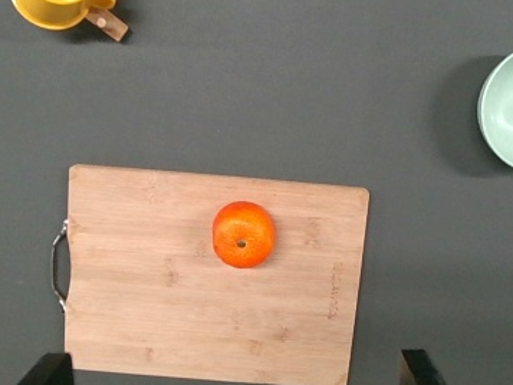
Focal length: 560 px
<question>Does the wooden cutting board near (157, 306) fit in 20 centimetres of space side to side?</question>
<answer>no</answer>
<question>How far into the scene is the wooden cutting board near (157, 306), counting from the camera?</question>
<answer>roughly 63.8 centimetres</answer>
